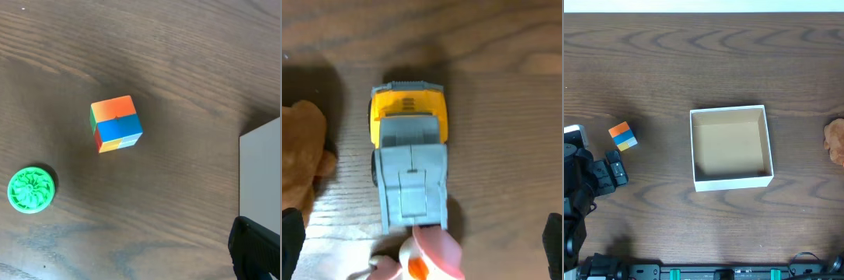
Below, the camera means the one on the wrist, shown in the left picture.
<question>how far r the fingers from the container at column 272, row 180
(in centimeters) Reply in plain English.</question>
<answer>Around 25.9 cm, I'd say.</answer>
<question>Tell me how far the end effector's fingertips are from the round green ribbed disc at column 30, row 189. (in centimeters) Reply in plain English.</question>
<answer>Something like 20.6 cm.</answer>
